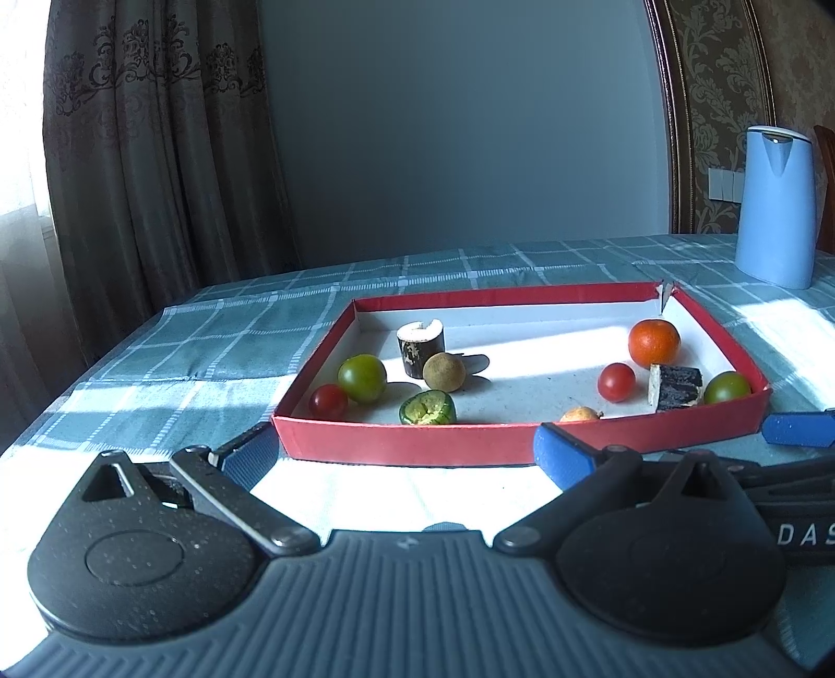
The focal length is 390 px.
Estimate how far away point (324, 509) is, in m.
0.191
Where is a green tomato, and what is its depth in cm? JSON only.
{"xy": [360, 377], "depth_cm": 26.1}
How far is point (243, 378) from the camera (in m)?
0.333
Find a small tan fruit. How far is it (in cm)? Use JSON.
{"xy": [444, 373], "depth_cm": 26.3}
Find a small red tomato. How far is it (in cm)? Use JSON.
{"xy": [616, 382], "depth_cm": 22.9}
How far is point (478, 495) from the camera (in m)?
0.189
